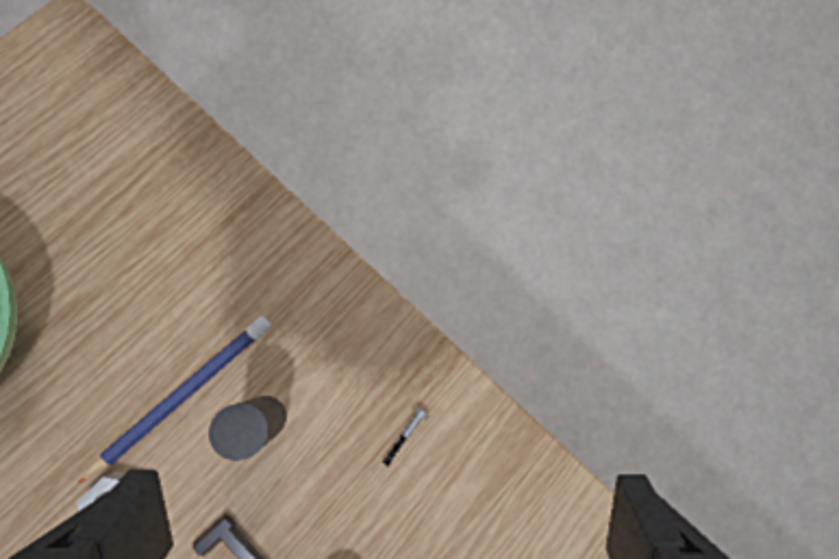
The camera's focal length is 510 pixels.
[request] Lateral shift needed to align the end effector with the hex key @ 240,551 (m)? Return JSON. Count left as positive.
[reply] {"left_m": 0.090}
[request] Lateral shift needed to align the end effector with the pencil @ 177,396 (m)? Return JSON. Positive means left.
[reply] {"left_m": 0.123}
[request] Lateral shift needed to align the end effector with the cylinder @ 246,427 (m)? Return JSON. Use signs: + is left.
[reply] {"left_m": 0.070}
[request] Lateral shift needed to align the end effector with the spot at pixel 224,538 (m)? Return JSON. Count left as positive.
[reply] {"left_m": 0.097}
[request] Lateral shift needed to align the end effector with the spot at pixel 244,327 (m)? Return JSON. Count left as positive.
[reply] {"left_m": 0.096}
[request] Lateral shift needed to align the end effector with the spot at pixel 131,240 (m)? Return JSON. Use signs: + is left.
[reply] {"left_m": 0.154}
